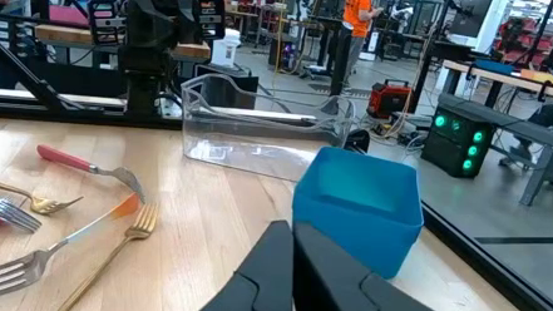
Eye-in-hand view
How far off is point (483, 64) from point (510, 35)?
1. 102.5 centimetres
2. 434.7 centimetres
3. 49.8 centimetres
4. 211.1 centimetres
3. 49.8 centimetres

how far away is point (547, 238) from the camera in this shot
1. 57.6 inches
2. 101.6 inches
2. 101.6 inches

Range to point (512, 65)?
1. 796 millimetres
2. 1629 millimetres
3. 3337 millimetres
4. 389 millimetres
3. 3337 millimetres

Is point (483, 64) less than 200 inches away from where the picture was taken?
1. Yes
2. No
1. Yes

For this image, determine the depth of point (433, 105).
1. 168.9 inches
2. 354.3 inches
1. 168.9 inches

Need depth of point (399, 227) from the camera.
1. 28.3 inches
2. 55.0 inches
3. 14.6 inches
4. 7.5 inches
3. 14.6 inches

